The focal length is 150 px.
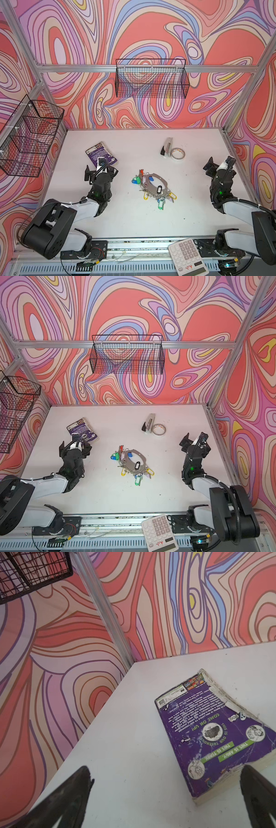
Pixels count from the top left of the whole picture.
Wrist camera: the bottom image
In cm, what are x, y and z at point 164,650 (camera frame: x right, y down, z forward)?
(9.7, -12.8, 53.4)

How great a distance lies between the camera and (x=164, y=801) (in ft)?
0.68

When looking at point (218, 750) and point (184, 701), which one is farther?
point (184, 701)

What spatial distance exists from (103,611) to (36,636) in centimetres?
21.5

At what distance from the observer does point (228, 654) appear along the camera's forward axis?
0.37m

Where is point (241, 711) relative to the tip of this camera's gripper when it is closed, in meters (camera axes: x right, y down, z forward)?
(0.139, -0.019, 0.114)

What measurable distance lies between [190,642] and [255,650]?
0.612 ft

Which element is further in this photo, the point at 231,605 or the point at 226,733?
the point at 231,605

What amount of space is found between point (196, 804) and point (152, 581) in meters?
0.48

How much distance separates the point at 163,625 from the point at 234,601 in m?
0.21

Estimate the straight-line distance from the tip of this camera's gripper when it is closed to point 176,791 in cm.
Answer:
14.4

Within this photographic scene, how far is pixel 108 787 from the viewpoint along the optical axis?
262mm

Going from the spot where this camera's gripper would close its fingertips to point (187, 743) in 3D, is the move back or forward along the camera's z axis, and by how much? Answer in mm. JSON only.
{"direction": "forward", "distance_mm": 130}

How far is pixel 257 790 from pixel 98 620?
54.1 centimetres

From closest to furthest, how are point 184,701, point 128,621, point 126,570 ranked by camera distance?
point 184,701 → point 126,570 → point 128,621

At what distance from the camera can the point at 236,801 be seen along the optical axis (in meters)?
0.17

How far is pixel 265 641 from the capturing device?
0.37m

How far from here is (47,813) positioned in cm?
7.1

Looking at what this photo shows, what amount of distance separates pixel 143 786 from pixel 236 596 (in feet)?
1.46

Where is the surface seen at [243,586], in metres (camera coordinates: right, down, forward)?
(0.256, -0.237, 0.332)

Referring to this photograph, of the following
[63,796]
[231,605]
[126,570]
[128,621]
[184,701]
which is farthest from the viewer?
[128,621]

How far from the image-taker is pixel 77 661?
1.466 ft

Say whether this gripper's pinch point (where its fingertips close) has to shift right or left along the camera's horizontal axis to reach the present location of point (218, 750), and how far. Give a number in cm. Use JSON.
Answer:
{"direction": "right", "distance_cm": 9.2}

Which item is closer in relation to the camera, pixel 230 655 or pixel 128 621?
pixel 230 655

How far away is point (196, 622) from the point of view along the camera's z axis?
1.411ft

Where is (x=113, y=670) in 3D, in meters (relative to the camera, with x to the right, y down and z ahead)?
(-0.078, -0.062, 0.555)

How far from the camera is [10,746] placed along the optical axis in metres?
0.33
